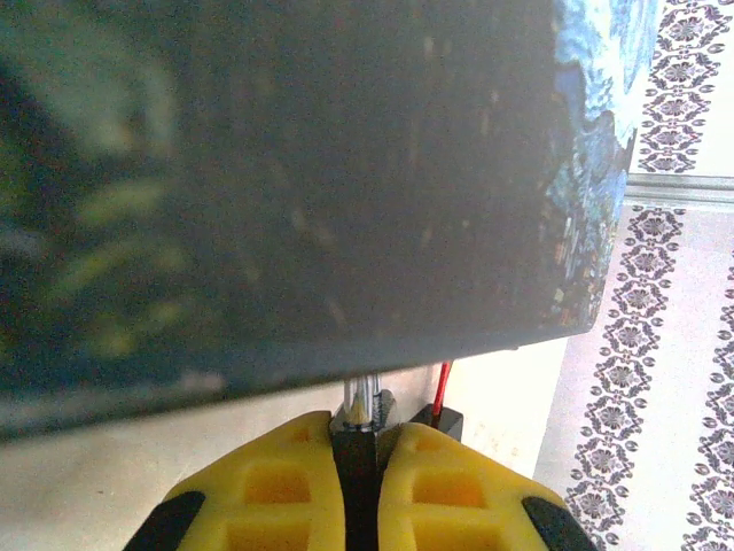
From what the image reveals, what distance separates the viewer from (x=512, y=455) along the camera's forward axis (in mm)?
439

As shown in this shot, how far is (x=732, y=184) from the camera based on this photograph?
2.088 ft

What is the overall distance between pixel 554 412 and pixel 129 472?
0.67m

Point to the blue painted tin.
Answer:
(287, 184)

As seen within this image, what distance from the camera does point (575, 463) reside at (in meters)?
0.62

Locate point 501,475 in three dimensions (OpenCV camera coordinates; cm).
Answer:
(2.2, 3.0, 6.8)

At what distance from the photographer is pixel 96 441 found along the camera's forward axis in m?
0.09

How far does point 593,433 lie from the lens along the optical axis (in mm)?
624

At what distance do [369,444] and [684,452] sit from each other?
67.3cm

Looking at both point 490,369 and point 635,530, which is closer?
point 490,369

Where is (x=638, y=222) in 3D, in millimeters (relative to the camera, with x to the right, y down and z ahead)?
(438, -90, 702)

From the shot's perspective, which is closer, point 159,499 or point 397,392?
point 159,499

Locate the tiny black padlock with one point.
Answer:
[357, 465]

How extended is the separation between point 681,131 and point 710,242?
0.568 ft

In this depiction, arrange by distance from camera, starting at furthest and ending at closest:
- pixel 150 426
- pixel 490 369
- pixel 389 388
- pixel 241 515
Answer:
1. pixel 490 369
2. pixel 389 388
3. pixel 150 426
4. pixel 241 515

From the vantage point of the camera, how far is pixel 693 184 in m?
0.66

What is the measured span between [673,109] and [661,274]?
0.768ft

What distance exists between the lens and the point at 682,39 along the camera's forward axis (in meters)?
0.48

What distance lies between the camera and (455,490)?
0.233 feet
